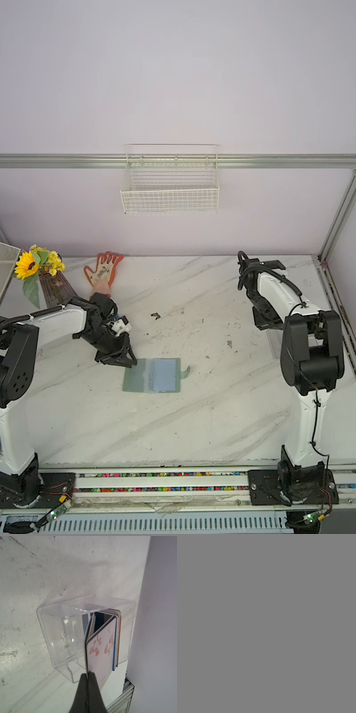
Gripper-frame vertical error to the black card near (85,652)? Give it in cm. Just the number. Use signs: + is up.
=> 2.8
